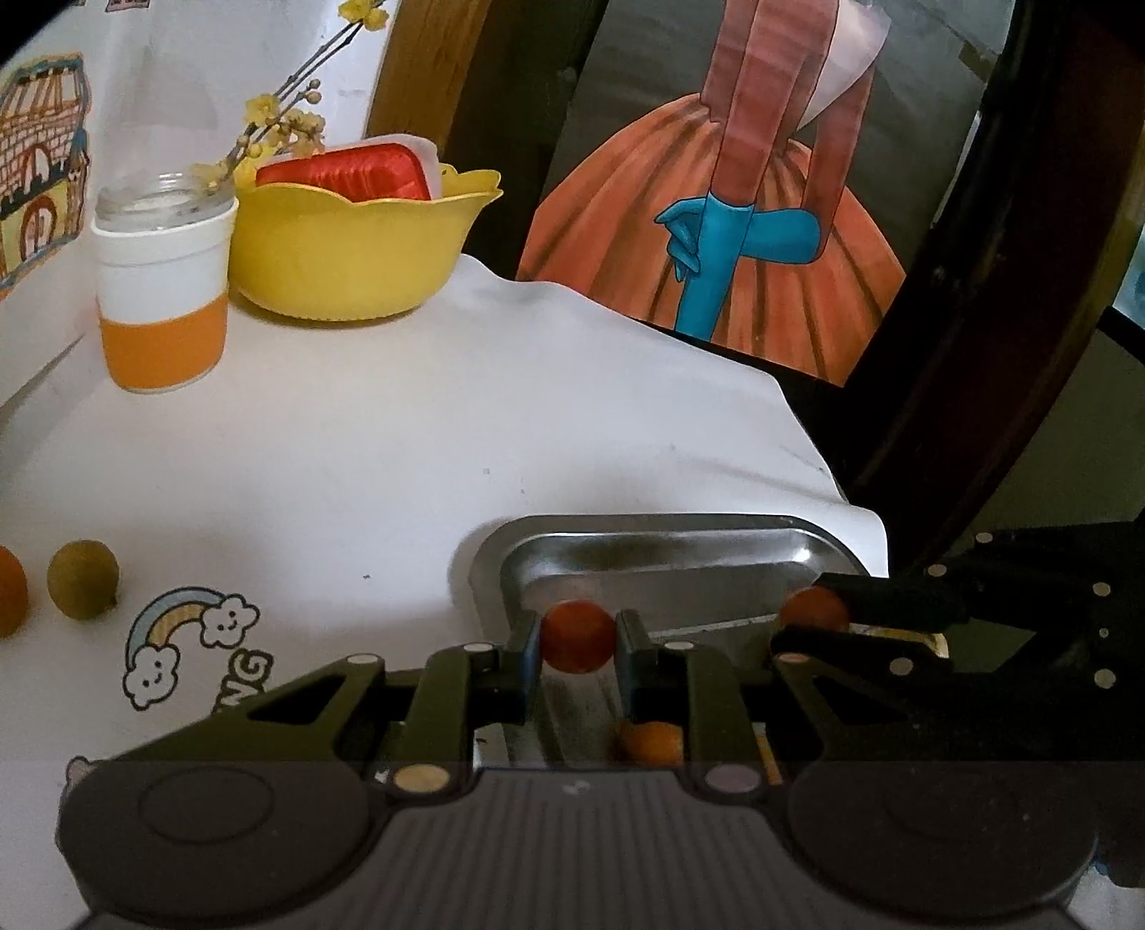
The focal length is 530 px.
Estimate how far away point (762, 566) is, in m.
0.250
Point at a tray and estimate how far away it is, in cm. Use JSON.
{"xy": [709, 579], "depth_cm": 23.5}
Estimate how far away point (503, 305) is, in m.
0.409
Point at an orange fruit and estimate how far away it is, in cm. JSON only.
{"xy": [578, 631], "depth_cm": 15.6}
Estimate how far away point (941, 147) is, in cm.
54.9
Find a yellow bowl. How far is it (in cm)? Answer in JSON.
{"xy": [312, 253], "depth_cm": 24.6}
